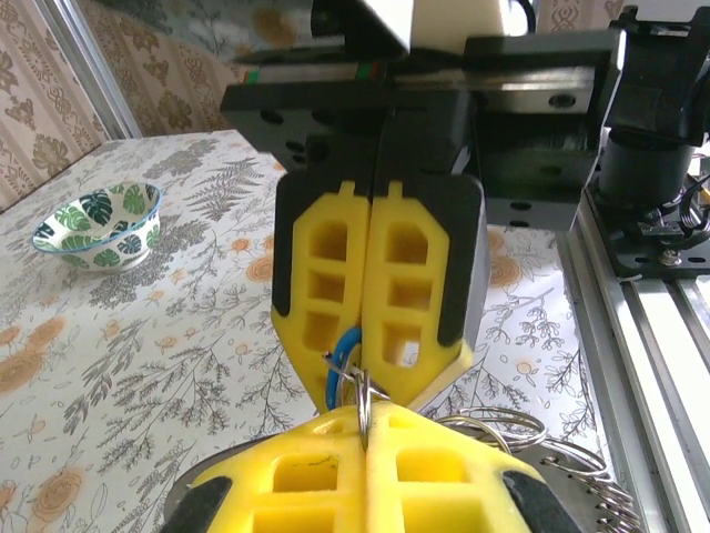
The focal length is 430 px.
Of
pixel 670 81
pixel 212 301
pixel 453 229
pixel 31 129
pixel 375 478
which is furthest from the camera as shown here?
pixel 31 129

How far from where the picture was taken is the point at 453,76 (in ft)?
0.345

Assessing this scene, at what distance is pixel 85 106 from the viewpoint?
29.23 inches

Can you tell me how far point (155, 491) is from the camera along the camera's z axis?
253 mm

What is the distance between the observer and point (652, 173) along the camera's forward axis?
0.334m

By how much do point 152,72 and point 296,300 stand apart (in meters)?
0.783

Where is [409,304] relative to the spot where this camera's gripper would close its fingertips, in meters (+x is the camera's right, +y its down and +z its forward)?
(0.011, -0.025, 0.013)

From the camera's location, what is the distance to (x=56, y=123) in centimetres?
69.1

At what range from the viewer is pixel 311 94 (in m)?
0.113

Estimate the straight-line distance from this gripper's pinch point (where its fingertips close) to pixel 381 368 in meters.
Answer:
0.015

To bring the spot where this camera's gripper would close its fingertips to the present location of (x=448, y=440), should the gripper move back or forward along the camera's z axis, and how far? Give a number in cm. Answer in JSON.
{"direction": "back", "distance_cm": 2.1}

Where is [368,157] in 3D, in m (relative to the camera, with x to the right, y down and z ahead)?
(0.003, -0.028, 0.109)

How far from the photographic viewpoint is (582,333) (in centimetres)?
29.5

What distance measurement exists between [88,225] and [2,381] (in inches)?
7.08

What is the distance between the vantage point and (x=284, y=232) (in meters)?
0.114

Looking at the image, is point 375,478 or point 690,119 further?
point 690,119

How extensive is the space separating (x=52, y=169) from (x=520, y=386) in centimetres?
76.0

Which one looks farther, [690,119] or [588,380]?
[690,119]

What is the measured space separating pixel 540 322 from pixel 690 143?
0.546 feet

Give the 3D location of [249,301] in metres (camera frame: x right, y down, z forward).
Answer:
(-0.094, 0.029, 0.370)

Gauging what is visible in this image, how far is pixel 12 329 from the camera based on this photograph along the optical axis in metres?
0.393

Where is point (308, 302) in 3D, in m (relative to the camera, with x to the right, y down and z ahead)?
(-0.013, 0.009, 0.112)

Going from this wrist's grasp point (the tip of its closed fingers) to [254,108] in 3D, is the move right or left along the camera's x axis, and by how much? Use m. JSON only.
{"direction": "left", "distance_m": 0.030}

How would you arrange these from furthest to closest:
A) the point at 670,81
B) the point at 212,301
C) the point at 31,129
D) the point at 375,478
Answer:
the point at 31,129
the point at 212,301
the point at 670,81
the point at 375,478

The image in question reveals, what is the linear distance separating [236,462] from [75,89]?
2.839ft

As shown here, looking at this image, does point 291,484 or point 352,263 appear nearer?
point 291,484

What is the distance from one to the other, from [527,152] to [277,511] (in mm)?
101
